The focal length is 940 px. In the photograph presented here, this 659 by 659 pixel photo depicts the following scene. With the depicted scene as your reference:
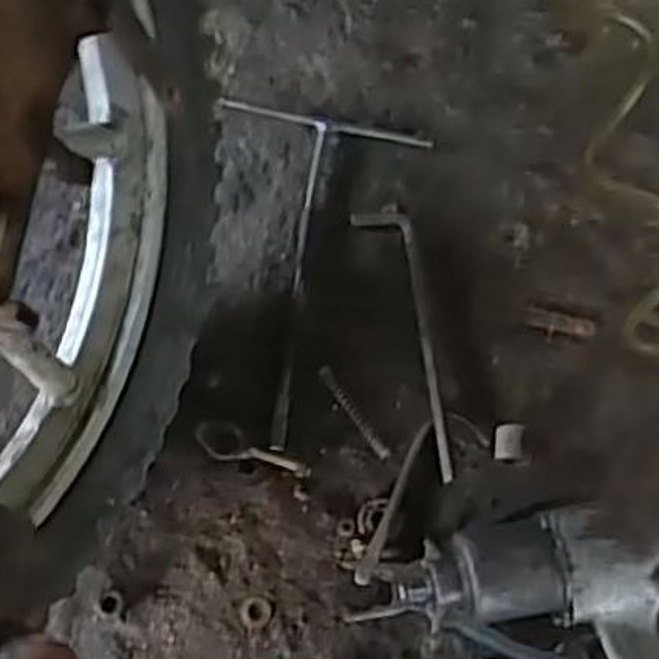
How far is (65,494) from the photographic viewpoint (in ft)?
1.885

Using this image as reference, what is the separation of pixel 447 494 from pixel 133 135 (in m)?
0.328

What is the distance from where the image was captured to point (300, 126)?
2.624 ft

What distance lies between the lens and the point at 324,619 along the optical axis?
0.636 m

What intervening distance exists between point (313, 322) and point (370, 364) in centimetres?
5.5

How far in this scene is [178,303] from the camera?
0.652 meters

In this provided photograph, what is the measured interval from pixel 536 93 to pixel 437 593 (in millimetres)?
454

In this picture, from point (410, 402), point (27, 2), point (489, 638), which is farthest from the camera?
point (410, 402)

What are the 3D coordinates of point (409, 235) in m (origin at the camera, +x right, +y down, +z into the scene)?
(0.064, -0.074, 0.755)

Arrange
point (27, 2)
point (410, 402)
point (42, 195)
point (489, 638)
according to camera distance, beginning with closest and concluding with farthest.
point (27, 2) < point (489, 638) < point (410, 402) < point (42, 195)

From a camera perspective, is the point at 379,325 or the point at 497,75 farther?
the point at 497,75

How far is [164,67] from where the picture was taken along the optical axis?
0.601 metres

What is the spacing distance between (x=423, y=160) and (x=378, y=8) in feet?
0.563

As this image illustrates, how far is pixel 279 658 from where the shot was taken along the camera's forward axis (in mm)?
625

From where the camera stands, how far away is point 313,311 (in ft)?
2.381

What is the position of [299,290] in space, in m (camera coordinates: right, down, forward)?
(-0.023, -0.030, 0.732)

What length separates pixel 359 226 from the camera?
2.487ft

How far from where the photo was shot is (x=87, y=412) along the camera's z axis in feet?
1.966

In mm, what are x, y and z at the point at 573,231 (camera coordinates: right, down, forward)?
(200, -80, 770)

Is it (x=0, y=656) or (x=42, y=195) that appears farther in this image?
(x=42, y=195)

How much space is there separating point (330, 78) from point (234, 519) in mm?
396

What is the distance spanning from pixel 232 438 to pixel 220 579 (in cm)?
10.1

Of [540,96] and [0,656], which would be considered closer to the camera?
[0,656]
